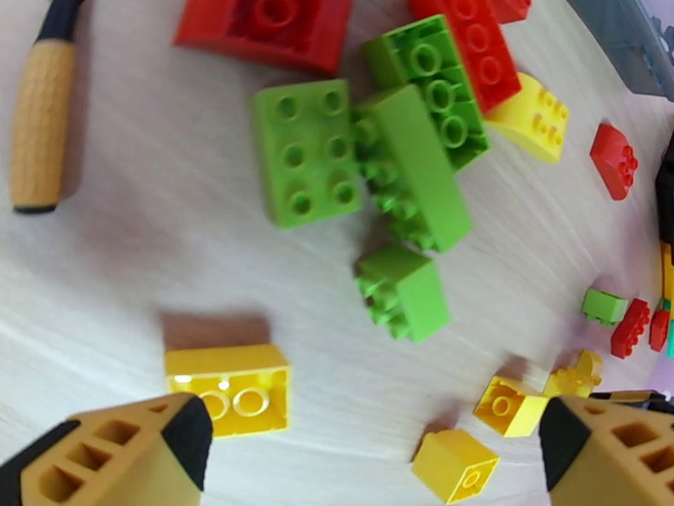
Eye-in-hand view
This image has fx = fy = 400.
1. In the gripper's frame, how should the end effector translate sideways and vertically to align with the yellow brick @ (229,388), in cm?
To line the gripper up with the yellow brick @ (229,388) in its own frame, it should move 5.4 cm left and 2.6 cm down.
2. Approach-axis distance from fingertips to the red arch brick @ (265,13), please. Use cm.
Close to 7.6 cm.
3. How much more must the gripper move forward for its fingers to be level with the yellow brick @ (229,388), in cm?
That'd be 3.0 cm.
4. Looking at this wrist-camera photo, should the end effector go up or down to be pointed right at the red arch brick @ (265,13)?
Shift up, then it points at the red arch brick @ (265,13).
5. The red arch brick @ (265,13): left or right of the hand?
I'd say left.
